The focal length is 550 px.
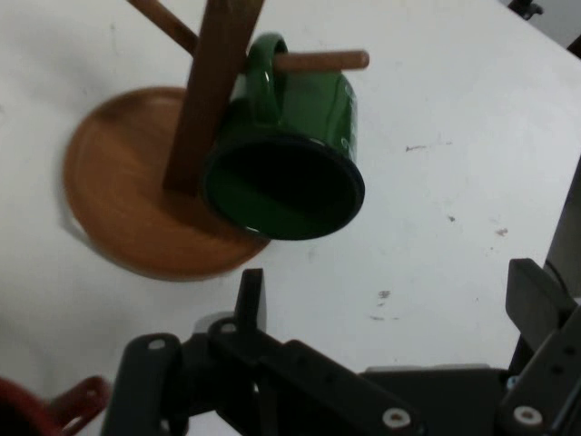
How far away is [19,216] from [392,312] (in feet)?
0.841

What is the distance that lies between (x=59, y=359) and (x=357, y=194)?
191 mm

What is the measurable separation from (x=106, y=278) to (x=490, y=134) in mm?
366

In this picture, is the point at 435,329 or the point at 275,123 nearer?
the point at 275,123

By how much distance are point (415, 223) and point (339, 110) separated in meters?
0.178

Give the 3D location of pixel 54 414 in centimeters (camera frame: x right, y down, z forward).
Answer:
(-12.1, 10.1, 28.3)

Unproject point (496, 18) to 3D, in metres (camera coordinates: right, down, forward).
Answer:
(0.223, -0.216, 0.602)

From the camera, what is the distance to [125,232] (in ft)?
1.127

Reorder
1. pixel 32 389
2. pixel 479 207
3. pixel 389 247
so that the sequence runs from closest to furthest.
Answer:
pixel 32 389
pixel 389 247
pixel 479 207

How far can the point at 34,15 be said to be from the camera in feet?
1.345

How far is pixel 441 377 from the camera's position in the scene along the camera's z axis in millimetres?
115

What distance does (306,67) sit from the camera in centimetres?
26.1

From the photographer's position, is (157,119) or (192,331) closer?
(192,331)

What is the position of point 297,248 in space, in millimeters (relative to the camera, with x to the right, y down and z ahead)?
(5, 23, 395)

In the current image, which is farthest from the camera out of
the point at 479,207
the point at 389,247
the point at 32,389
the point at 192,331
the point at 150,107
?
the point at 479,207

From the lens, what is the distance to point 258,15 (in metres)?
0.237

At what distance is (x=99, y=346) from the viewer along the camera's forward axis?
0.322m

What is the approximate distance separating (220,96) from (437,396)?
20.3cm

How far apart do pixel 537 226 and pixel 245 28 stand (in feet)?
1.147

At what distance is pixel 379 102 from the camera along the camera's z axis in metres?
0.488

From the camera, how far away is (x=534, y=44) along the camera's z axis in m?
0.604

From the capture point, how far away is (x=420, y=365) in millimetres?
386

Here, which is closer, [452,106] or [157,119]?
[157,119]
